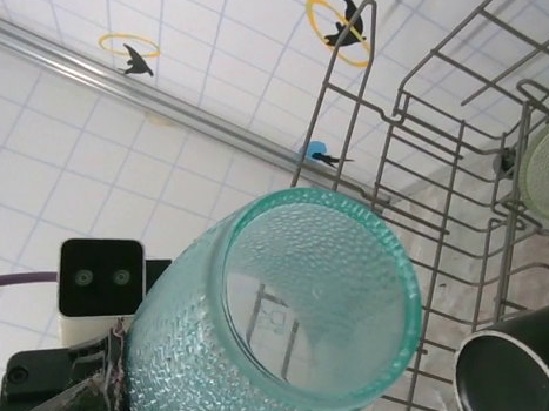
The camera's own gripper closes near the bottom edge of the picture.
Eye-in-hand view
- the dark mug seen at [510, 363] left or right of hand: right
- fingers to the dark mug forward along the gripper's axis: 12.3 centimetres
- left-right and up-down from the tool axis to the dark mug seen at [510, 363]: right by 10.2 centimetres and down by 9.5 centimetres
